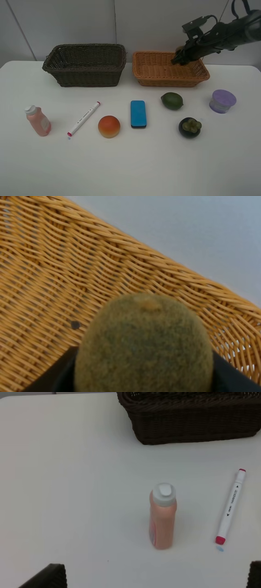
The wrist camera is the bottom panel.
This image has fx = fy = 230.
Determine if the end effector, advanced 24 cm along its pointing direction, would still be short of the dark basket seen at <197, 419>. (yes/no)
yes
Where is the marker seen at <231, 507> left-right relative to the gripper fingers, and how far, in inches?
5.7 to the right
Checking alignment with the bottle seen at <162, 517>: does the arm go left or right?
right
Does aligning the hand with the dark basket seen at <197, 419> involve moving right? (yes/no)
yes
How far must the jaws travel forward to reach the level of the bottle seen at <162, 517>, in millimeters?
164
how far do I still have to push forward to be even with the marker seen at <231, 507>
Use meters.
0.258
